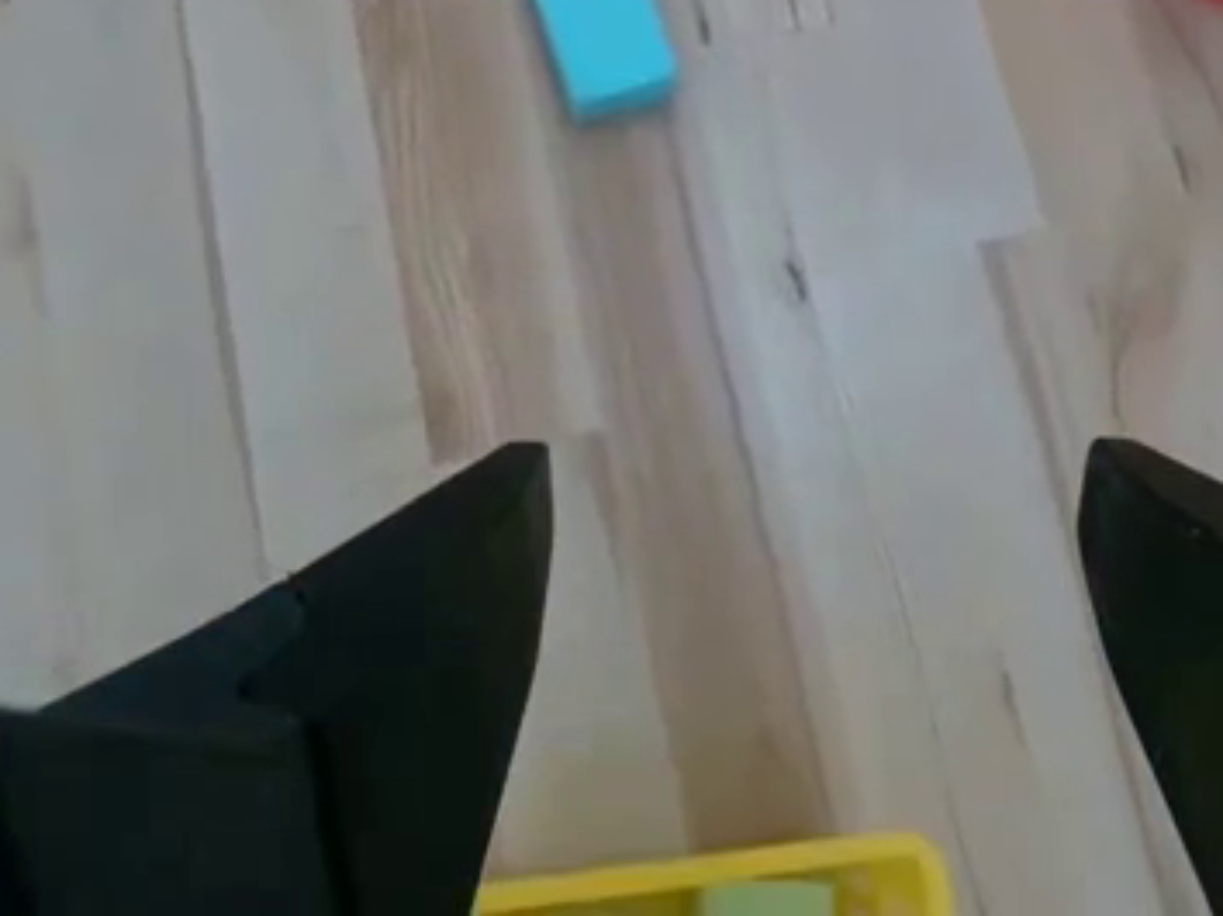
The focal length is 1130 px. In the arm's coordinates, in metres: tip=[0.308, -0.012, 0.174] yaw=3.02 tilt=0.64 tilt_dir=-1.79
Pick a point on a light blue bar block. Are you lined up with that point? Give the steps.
Light blue bar block: pixel (599, 12)
Where the gripper would land if lowered vertically: (700, 575)
Offset right in the image ≈ -0.029 m
Offset up in the image ≈ 0.144 m
Image right, in the arm's axes = (cos(yaw), sin(yaw)) = (cos(3.02), sin(3.02)) = (-0.993, 0.121)
Image up, in the arm's axes = (-sin(yaw), cos(yaw)) = (-0.121, -0.993)
Move = offset right × image right + offset up × image up = -0.029 × (-0.993, 0.121) + 0.144 × (-0.121, -0.993) = (0.011, -0.147) m
Target = tip + move = (0.308, -0.012) + (0.011, -0.147) = (0.319, -0.159) m
Distance to move = √(0.011² + (-0.147)²) = 0.147 m
Lined up (within 0.02 m)? 0.147 ≥ 0.02, so no
